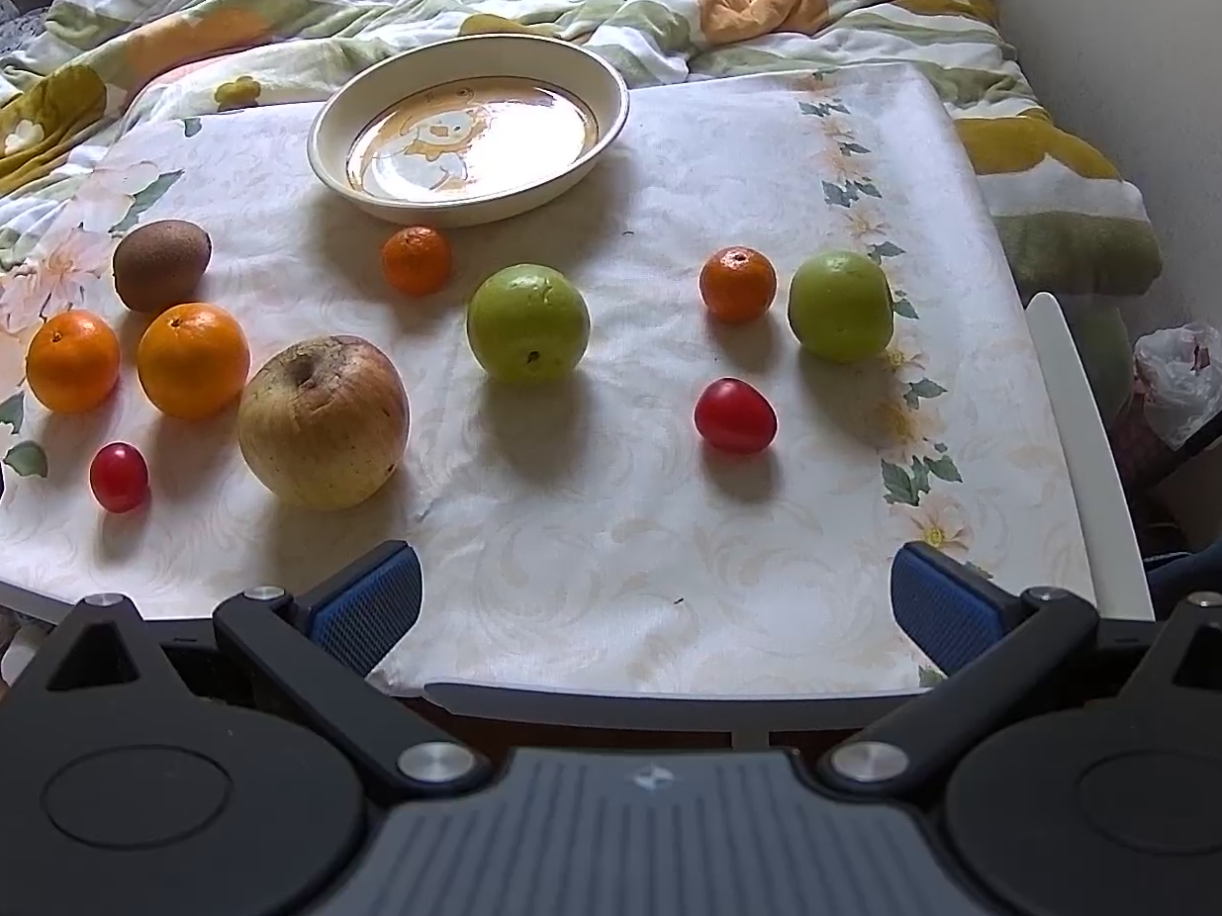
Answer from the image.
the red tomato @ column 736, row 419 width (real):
0.034 m
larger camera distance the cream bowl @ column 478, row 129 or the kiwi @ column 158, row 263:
The cream bowl
